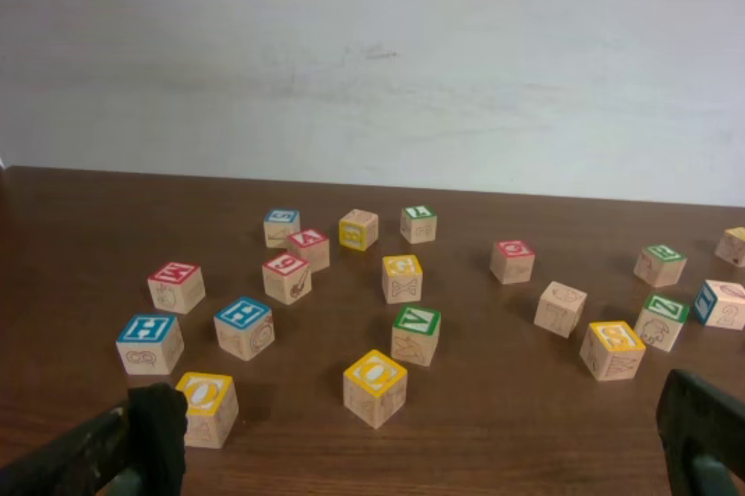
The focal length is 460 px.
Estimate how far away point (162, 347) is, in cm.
30.4
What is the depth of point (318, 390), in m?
0.315
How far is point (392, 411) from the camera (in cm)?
30.0
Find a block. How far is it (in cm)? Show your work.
Location: (374, 378)
Endpoints: (351, 411), (398, 363)
Apparent span = sqrt((398 - 351)^2 + (411 - 363)^2) = 67 px
Physical span: about 4.3 cm
Depth = focal length * physical span / apparent span = 460 * 4.3 / 67 = 29.5 cm
